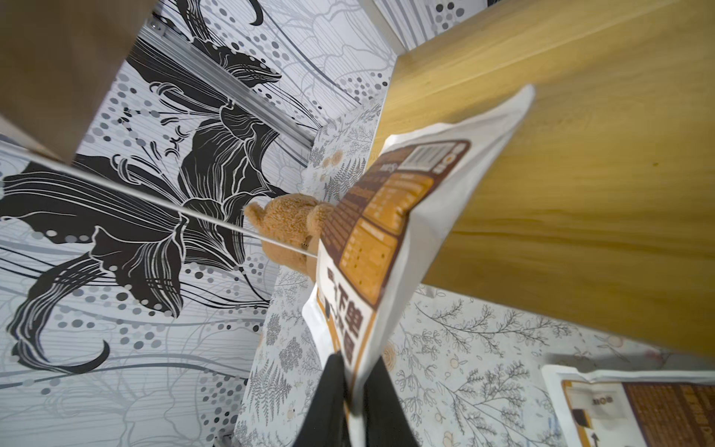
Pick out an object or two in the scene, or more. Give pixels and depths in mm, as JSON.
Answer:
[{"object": "brown-orange panel", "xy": [372, 240], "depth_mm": 85}]

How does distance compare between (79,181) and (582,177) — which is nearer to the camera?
(582,177)

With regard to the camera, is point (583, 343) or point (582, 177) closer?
point (582, 177)

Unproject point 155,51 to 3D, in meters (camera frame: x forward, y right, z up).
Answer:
(0.528, -0.419, 0.340)

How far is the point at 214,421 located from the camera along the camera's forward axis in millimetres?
567

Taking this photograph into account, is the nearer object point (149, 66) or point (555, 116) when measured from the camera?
point (555, 116)

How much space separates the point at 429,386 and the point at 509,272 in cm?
22.1

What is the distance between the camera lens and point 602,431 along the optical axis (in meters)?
0.176

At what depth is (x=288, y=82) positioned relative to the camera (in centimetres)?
59.4

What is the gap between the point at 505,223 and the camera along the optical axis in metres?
0.131

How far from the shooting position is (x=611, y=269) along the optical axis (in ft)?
0.323

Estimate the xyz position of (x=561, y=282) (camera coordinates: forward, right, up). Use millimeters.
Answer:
(108, 90, -24)

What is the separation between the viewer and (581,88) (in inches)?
4.98

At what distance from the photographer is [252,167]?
660 mm

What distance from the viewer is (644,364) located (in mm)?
186

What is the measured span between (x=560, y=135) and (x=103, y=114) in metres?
0.682

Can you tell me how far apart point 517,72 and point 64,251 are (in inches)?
26.10

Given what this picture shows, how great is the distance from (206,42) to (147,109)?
181 millimetres
